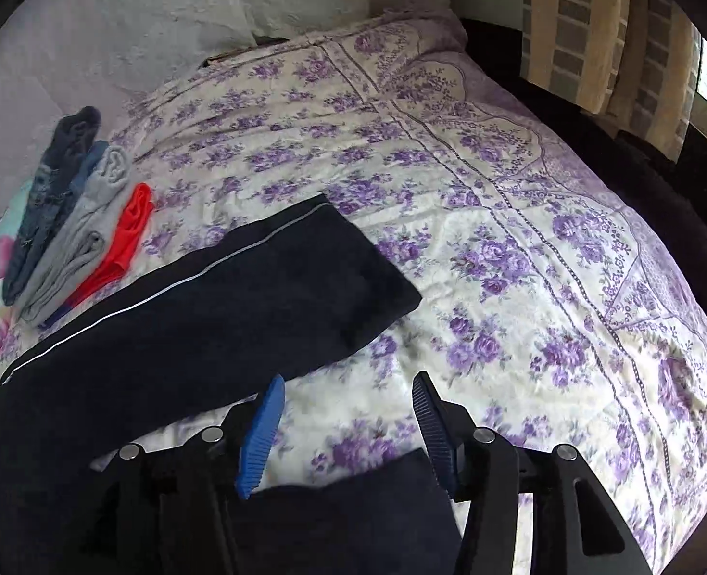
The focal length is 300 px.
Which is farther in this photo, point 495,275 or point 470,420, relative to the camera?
point 495,275

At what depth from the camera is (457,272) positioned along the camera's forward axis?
0.746 ft

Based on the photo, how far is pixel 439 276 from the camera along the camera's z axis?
0.228 m

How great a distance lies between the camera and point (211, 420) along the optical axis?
7.01 inches

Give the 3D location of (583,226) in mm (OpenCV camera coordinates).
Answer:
(247, -69, 244)

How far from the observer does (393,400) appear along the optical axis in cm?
17.7

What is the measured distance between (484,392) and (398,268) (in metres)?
0.117

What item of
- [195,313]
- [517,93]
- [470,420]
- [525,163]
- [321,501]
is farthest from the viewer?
[517,93]

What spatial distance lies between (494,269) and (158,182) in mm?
471

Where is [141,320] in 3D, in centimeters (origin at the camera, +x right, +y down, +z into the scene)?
(-18.5, 2.6, 20.9)

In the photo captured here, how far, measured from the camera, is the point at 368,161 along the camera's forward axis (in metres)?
0.340

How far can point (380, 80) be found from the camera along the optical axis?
42.6cm

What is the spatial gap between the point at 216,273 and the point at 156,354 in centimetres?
8.7

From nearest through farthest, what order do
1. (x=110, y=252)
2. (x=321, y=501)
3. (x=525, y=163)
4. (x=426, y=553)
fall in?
(x=426, y=553)
(x=321, y=501)
(x=110, y=252)
(x=525, y=163)

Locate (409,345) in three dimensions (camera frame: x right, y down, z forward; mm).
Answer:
(38, 39, 197)

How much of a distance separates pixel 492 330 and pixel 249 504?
0.662ft

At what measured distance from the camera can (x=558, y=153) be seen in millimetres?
319

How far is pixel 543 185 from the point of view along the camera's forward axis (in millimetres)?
289

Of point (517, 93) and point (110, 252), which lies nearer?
point (110, 252)

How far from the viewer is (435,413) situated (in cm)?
9.0

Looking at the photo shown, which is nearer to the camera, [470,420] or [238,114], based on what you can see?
[470,420]

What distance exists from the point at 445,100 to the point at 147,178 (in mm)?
514

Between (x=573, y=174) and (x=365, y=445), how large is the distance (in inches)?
15.95
